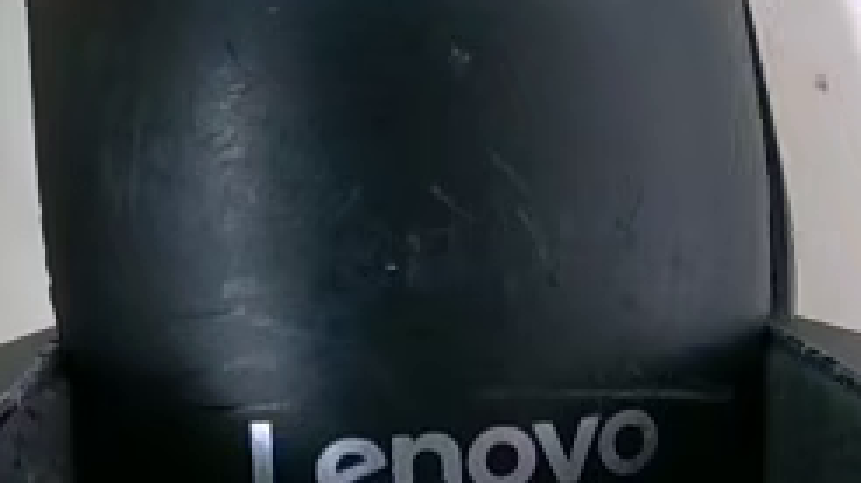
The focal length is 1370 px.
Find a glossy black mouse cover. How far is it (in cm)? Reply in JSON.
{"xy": [407, 166], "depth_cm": 8.8}
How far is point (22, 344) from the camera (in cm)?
9.4
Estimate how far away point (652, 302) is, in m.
0.089
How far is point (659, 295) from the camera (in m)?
0.089
